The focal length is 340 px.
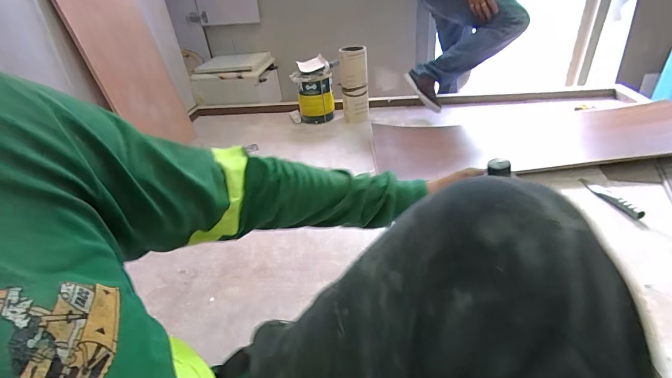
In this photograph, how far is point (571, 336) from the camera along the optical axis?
0.184 metres

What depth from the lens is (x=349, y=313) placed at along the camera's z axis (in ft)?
0.858

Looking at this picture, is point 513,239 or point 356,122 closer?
point 513,239

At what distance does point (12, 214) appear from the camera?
0.182 metres

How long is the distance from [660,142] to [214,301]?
1.466 meters

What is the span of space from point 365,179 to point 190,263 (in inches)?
24.33

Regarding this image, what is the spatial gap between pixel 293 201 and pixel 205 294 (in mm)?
480

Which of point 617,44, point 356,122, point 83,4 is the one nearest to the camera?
point 83,4

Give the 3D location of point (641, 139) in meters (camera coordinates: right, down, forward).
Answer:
(1.047, -0.170, 1.185)

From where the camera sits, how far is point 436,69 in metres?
1.489

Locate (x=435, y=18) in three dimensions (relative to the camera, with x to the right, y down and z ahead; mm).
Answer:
(507, -874, 1753)

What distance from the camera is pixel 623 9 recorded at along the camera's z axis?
1940 millimetres

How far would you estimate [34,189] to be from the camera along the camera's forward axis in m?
0.195

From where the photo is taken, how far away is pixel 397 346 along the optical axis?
22.2cm

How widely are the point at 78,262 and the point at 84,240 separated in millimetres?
15

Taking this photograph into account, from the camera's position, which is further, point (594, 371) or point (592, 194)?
point (592, 194)

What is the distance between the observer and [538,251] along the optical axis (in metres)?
0.188

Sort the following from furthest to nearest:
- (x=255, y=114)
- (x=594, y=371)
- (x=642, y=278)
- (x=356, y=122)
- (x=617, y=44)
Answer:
(x=617, y=44) → (x=255, y=114) → (x=356, y=122) → (x=642, y=278) → (x=594, y=371)

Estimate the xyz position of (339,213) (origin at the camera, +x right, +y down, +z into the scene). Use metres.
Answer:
(0.005, 0.033, 0.474)

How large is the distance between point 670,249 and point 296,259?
0.870m

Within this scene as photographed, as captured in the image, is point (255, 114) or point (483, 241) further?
point (255, 114)

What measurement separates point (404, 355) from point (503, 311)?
6.7 centimetres

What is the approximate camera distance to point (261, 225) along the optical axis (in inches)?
18.22
